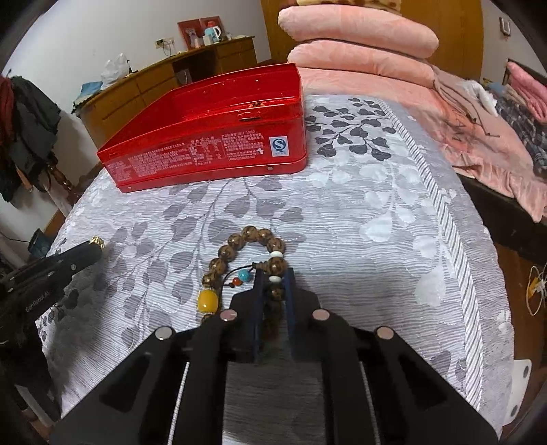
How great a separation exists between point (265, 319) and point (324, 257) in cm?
5.4

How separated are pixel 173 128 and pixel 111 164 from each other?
0.109m

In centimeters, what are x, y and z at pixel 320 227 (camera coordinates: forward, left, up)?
(14.7, -3.3, -0.2)

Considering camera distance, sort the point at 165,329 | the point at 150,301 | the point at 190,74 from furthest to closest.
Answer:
the point at 190,74, the point at 150,301, the point at 165,329

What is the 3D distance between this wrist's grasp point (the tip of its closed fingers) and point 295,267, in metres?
0.015

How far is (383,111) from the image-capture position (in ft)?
0.857

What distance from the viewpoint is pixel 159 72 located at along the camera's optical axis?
114.5cm

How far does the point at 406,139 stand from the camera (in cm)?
20.6

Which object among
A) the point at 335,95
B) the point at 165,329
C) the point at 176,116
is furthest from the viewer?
the point at 176,116

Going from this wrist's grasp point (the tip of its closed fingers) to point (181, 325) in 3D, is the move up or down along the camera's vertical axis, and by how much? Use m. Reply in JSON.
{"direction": "down", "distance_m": 0.029}

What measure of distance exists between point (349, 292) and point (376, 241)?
0.042m

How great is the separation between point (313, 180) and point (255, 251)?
8.2 cm

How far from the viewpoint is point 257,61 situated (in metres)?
2.721

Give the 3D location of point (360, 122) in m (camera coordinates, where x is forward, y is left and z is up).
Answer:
(0.239, -0.115, 0.136)

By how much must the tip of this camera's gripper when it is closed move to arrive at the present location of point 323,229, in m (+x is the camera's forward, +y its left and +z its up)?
(0.017, -0.033, 0.033)

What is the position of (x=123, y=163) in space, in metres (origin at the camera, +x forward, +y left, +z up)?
(0.184, 0.169, 0.068)

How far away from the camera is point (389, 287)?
0.367 feet

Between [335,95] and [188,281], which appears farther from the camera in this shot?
[335,95]

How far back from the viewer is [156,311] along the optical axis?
12.3 cm

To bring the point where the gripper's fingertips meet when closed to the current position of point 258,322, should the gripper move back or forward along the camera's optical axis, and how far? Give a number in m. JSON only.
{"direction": "back", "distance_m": 0.056}

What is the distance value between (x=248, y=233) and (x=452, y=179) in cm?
21.2

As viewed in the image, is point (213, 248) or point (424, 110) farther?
point (424, 110)

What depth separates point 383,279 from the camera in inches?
4.55

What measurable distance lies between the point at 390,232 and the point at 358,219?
0.084ft

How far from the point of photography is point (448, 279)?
0.104 meters

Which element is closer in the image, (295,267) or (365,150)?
(295,267)

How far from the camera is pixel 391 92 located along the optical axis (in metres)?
0.498
